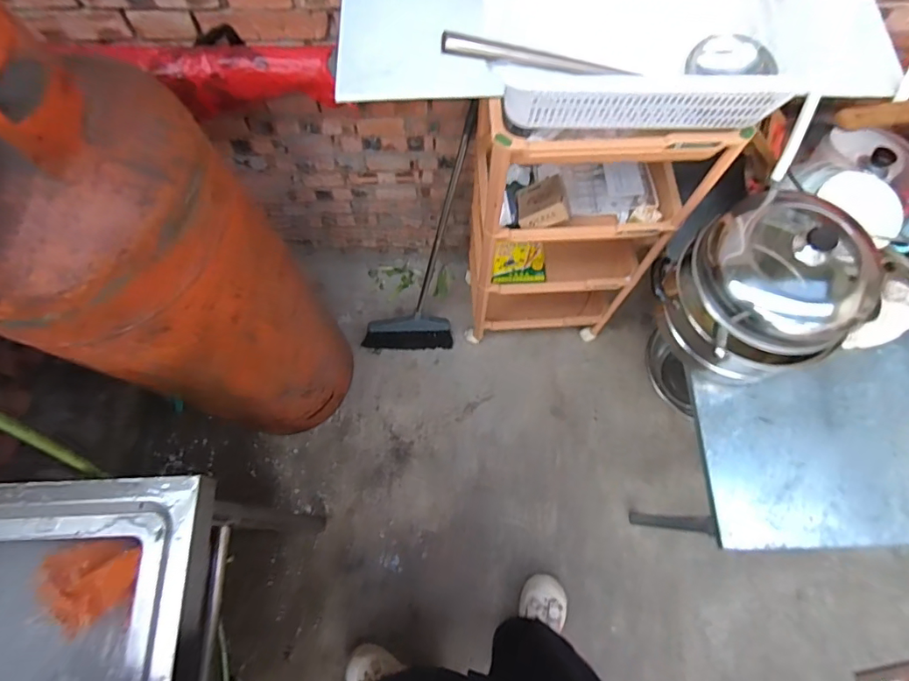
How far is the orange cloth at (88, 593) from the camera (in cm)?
82.7
